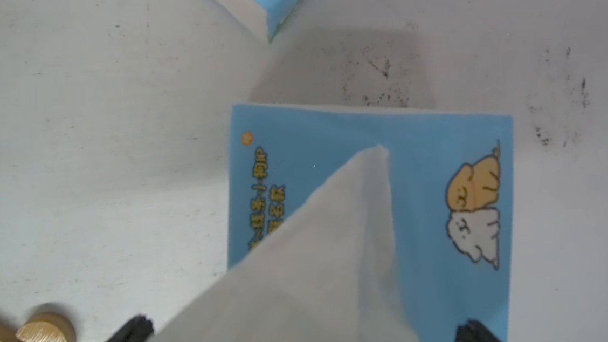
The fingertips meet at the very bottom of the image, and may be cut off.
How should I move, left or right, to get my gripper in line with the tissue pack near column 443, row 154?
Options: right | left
right
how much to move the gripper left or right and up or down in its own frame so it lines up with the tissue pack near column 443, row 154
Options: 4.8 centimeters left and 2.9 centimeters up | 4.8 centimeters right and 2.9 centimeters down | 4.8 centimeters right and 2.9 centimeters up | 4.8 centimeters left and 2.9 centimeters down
4.8 centimeters right and 2.9 centimeters up
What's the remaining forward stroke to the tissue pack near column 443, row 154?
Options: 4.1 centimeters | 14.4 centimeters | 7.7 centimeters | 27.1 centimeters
4.1 centimeters
